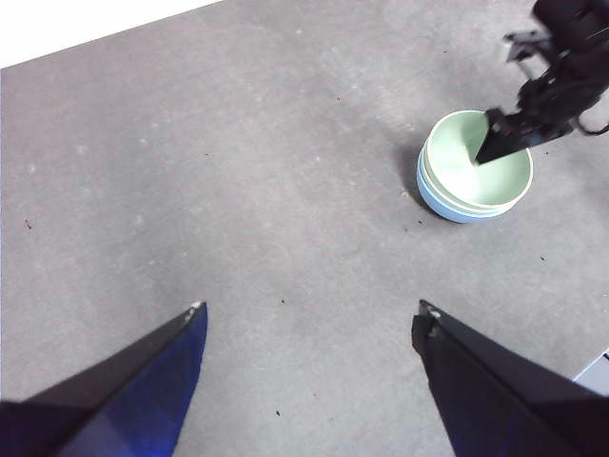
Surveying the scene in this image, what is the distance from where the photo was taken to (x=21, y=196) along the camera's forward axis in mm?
556

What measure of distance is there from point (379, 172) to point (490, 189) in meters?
0.150

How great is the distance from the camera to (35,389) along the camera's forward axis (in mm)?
448

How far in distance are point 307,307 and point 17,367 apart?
12.43 inches

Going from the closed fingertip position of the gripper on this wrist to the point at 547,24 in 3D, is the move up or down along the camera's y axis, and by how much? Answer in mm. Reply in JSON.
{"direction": "up", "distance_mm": 218}

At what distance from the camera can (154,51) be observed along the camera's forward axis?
0.704m

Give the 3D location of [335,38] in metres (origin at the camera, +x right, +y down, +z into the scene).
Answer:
(0.042, -0.333, 0.759)

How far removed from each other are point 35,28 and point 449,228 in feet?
2.193

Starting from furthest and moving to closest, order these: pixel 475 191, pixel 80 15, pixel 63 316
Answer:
pixel 80 15 → pixel 475 191 → pixel 63 316

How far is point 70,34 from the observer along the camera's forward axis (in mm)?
680

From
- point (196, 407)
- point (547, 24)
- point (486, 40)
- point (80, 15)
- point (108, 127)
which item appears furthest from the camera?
point (486, 40)

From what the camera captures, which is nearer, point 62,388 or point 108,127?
point 62,388

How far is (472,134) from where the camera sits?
572mm

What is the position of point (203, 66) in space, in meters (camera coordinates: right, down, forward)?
(-0.174, -0.262, 0.697)

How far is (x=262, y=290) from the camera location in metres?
0.520

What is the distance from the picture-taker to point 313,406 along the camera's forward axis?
46.3cm

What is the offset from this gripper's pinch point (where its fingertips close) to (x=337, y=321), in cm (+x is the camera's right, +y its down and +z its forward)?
(3.1, 8.2, 37.8)

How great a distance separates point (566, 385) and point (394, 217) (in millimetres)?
511

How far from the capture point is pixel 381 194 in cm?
60.5

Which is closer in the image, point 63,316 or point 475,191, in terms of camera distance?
point 63,316

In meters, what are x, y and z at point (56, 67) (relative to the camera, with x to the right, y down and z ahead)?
(-0.393, -0.250, 0.668)

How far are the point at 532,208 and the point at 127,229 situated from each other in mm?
551

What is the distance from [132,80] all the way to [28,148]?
0.590 ft

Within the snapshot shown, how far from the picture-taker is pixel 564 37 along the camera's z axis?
0.398 m

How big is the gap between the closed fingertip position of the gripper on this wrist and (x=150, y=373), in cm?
5.3

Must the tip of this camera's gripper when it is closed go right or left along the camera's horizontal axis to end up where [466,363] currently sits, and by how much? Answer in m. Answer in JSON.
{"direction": "right", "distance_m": 0.035}
